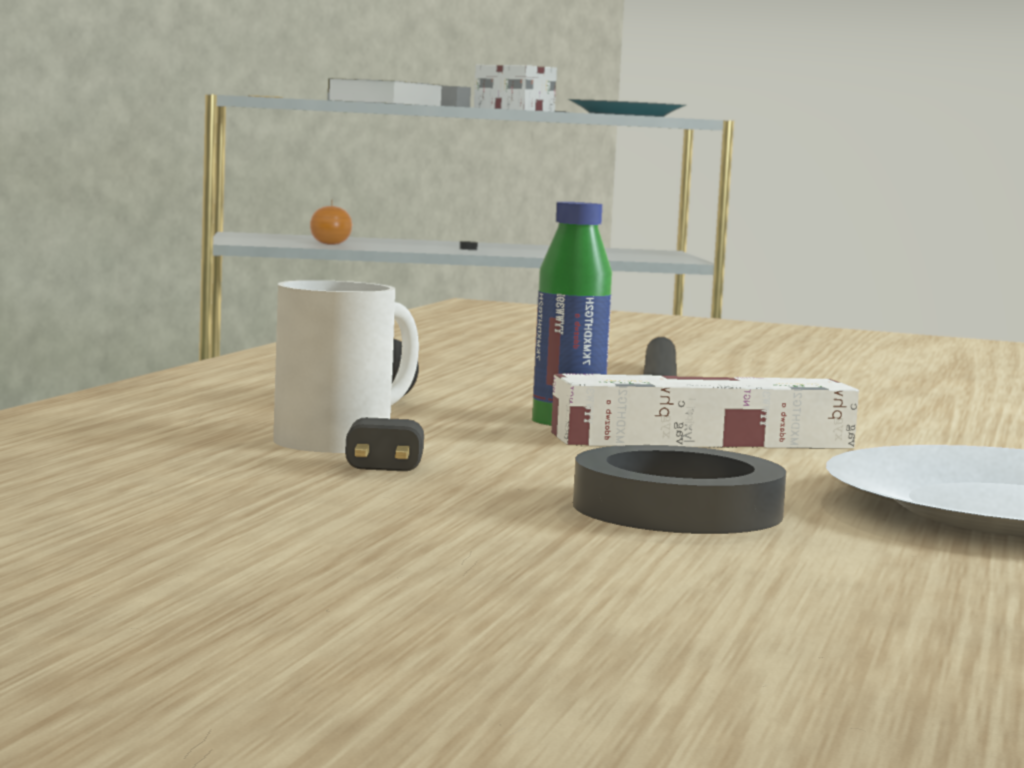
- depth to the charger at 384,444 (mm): 987
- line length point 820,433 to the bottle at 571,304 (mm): 176
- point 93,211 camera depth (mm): 4847
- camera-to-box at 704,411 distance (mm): 1108
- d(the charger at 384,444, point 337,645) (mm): 332
